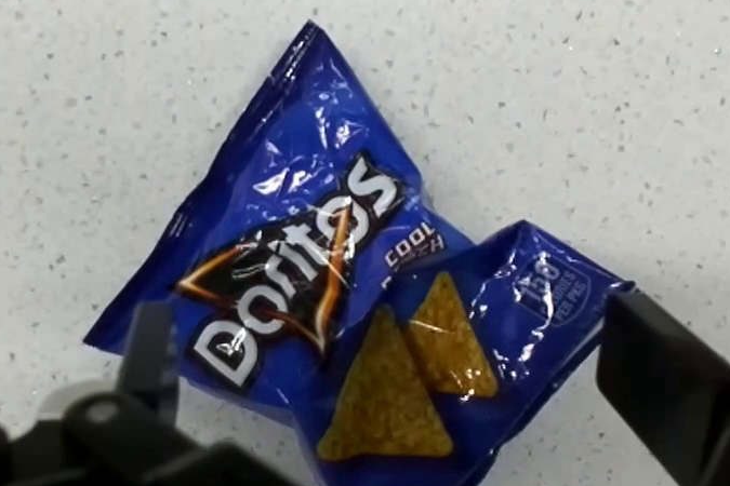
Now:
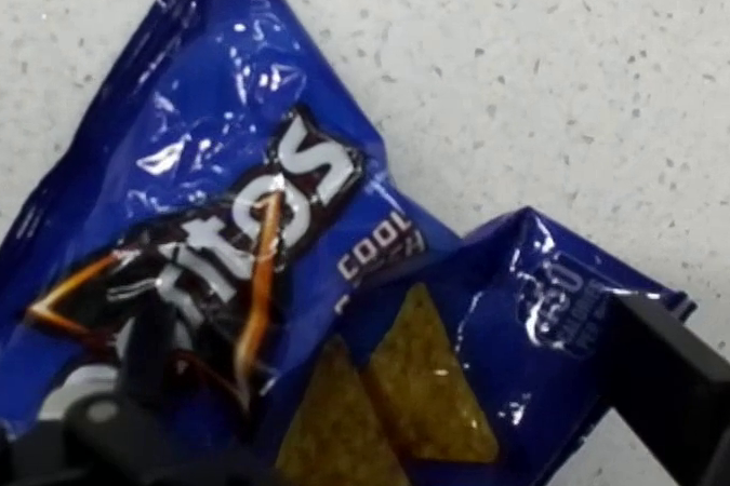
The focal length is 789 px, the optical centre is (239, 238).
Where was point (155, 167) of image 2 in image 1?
[265, 190]
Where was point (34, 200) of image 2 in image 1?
[181, 210]
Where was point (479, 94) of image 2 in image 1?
[501, 135]
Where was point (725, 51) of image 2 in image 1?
[691, 102]
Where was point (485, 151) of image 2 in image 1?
[505, 177]
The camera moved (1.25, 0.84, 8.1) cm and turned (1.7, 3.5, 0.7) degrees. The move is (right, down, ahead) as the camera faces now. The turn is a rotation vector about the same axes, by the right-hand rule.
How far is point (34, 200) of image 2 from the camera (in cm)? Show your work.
In image 1: (181, 210)
Lens distortion: small
Corrected for the turn = (181, 210) rotated by (-1.7, -3.5, -0.7) degrees = (132, 234)
Parallax in x = 132 − 34 = 98 px
Pixels from centre = 132 − 239 = -107 px
Depth = (focal length × move right − pixels from centre × move ahead) ÷ parallax = (789 × 1.25 − (-107) × 8.1) ÷ 98 = (986.25 − (-866.7)) ÷ 98 = 1852.95 ÷ 98 = 18.9 cm
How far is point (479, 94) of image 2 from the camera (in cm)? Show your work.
In image 1: (501, 135)
Lens distortion: small
Corrected for the turn = (501, 135) rotated by (-1.7, -3.5, -0.7) degrees = (447, 158)
Parallax in y = 158 − 94 = 64 px
Pixels from centre = 158 − 238 = -80 px
Depth = (focal length × move down − pixels from centre × move ahead) ÷ parallax = (789 × 0.84 − (-80) × 8.1) ÷ 64 = (662.76 − (-648)) ÷ 64 = 1310.76 ÷ 64 = 20.5 cm
